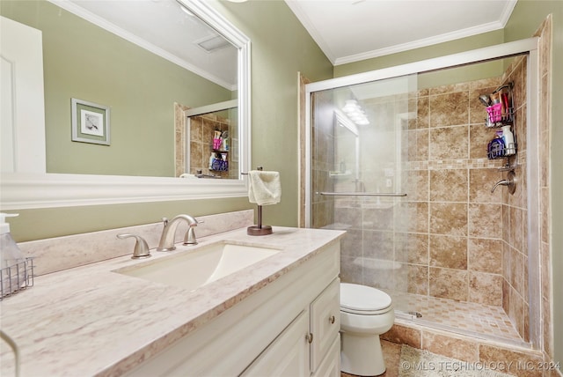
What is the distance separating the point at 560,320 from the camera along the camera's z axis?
132 centimetres

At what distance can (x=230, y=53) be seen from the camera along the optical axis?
1411 mm

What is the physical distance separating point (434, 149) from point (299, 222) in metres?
1.47

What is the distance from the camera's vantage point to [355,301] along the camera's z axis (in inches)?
63.2

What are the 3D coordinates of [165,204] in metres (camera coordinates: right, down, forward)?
(-0.46, 0.06, 1.04)

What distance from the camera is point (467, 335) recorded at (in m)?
1.68

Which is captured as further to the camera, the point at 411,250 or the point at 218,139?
the point at 411,250

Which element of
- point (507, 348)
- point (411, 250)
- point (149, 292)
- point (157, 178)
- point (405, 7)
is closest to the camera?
point (149, 292)

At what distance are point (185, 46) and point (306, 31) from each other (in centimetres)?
147

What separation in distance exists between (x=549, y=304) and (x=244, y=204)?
174cm

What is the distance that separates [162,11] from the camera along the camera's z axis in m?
1.05

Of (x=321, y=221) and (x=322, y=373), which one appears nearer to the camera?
(x=322, y=373)

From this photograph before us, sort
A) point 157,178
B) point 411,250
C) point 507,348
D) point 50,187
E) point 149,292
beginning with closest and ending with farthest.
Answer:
point 149,292 → point 50,187 → point 157,178 → point 507,348 → point 411,250

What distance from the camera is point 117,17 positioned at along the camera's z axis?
2.91 feet

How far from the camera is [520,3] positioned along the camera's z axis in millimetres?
1874

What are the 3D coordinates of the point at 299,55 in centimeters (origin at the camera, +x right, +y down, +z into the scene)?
(15, -109, 217)

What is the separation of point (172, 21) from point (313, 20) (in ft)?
4.90

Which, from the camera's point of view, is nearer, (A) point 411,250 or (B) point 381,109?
(B) point 381,109

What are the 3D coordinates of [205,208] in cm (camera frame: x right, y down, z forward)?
(-36, 9, 124)

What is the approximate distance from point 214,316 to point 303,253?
455mm

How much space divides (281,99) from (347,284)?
1405mm

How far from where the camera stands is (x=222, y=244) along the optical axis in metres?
1.12

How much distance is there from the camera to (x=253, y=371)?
24.5 inches
